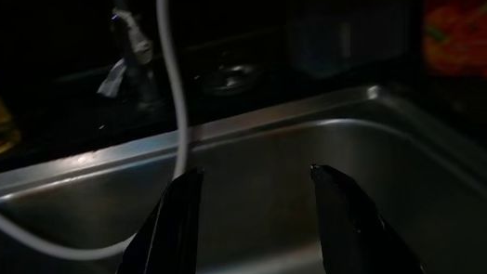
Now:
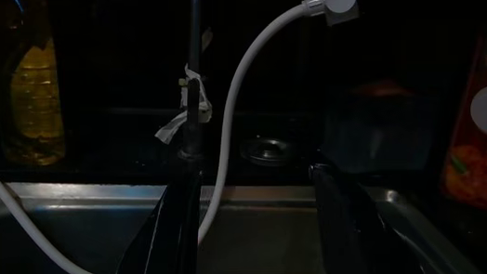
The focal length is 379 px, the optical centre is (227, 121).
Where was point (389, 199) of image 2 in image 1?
[372, 96]
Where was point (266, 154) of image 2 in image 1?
[229, 82]
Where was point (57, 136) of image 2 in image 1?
[6, 120]
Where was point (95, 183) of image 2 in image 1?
[56, 158]
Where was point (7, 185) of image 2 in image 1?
out of view
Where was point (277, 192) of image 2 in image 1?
[248, 119]
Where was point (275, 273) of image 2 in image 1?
[269, 203]
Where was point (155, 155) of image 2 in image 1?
[116, 115]
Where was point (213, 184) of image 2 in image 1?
[176, 129]
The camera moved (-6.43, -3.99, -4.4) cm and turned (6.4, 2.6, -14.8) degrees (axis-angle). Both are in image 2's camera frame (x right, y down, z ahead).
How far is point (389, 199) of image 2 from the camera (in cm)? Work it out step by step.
Same point in image 1: (372, 96)
Lens distortion: small
Corrected for the turn = (372, 96) rotated by (-6.4, -2.6, 14.8) degrees = (349, 173)
Disparity in x = 349 − 389 = -40 px
Pixels from centre = 349 − 227 = 122 px
Depth = (focal length × move right − pixels from centre × move ahead) ÷ disparity = (379 × (-6.43) − 122 × (-4.4)) ÷ (-40) = (-2436.97 − (-536.8)) ÷ (-40) = -1900.17 ÷ (-40) = 47.5 cm
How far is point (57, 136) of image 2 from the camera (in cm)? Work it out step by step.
Same point in image 1: (6, 120)
Lens distortion: small
Corrected for the turn = (6, 120) rotated by (-6.4, -2.6, 14.8) degrees = (-15, 102)
Disparity in x = -15 − 57 = -72 px
Pixels from centre = -15 − 227 = -242 px
Depth = (focal length × move right − pixels from centre × move ahead) ÷ disparity = (379 × (-6.43) − (-242) × (-4.4)) ÷ (-72) = (-2436.97 − 1064.8) ÷ (-72) = -3501.77 ÷ (-72) = 48.6 cm
